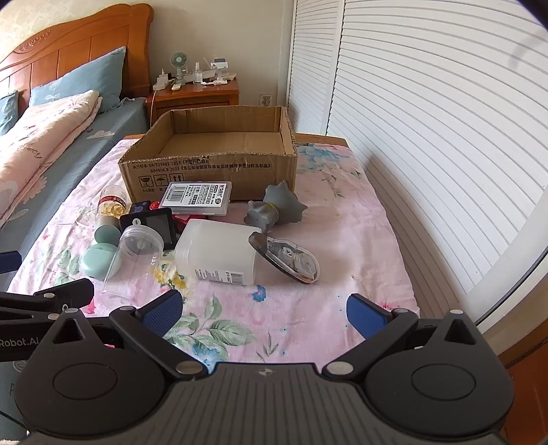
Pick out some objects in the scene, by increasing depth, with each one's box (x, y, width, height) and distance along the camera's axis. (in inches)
1. white plastic container: [174, 219, 86, 65]; 9.9 in
2. mint green round case: [80, 243, 37, 37]; 10.0 in
3. small glass jar: [97, 185, 31, 35]; 12.1 in
4. white rectangular package: [160, 181, 72, 34]; 12.1 in
5. gray spiky toy: [244, 180, 64, 53]; 12.3 in
6. cardboard box: [119, 106, 178, 96]; 18.4 in
7. blue pillow: [29, 47, 97, 66]; 35.9 in
8. wooden nightstand: [146, 79, 93, 47]; 42.4 in
9. small green fan: [170, 52, 18, 29]; 43.5 in
10. clear plastic bottle: [194, 62, 9, 22]; 46.5 in

